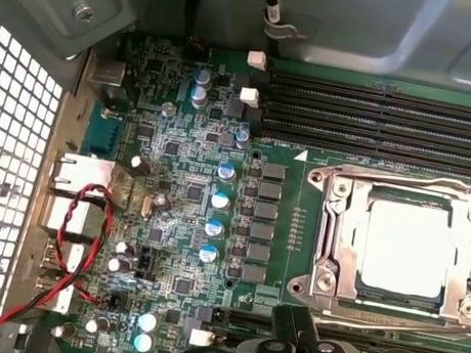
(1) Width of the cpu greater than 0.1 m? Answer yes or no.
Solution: No
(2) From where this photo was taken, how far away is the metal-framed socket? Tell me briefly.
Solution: 0.193 m.
